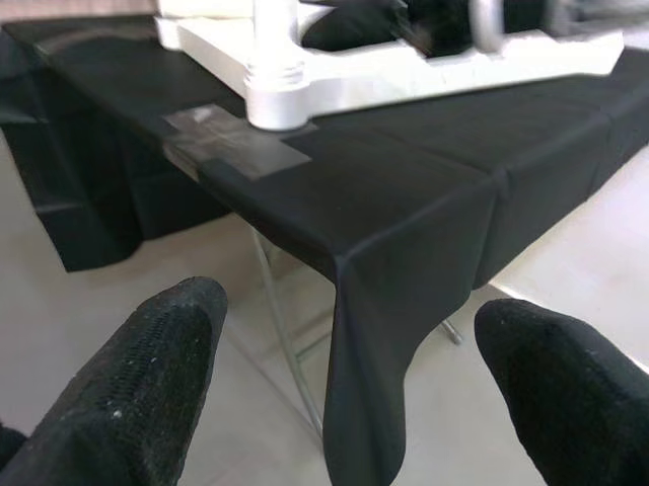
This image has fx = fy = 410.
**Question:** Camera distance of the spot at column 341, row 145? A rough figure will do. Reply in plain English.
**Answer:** Close to 14 in.

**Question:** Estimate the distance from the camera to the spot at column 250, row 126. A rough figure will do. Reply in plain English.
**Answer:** I'd say 15 in.

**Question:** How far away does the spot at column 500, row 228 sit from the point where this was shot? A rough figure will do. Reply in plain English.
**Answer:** The spot at column 500, row 228 sits about 14 in away.

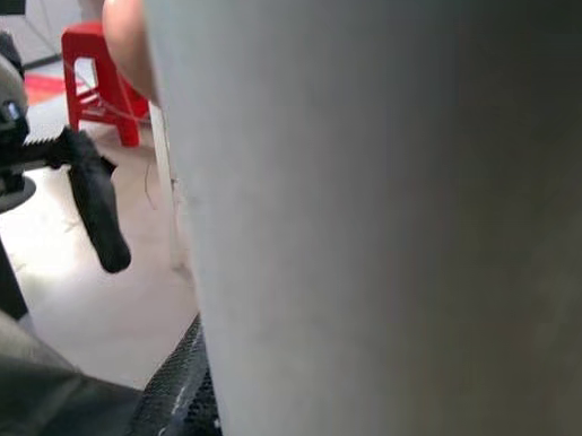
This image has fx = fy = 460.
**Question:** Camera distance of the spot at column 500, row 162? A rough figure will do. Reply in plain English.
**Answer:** Close to 2 in.

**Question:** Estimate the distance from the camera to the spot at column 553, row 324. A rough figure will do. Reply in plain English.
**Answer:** I'd say 2 in.

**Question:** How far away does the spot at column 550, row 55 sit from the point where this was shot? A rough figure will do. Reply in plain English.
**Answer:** The spot at column 550, row 55 sits about 2 in away.

